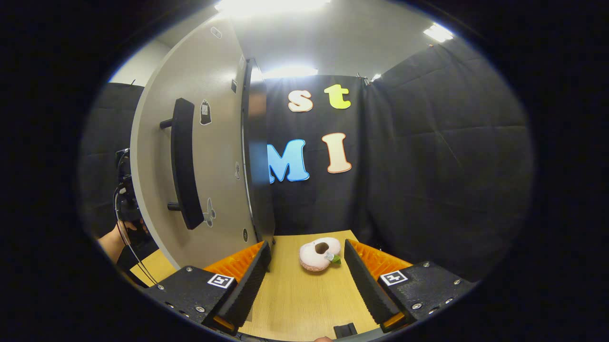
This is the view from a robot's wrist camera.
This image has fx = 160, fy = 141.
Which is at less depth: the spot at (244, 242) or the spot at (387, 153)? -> the spot at (244, 242)
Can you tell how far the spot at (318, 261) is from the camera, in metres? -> about 0.461 metres
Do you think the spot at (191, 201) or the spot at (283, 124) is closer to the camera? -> the spot at (191, 201)
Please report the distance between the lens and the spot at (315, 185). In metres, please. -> about 0.964 metres
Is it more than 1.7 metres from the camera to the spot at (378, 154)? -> no
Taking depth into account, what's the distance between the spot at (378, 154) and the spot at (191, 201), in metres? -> about 0.965 metres
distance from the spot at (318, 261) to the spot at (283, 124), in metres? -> about 0.936 metres
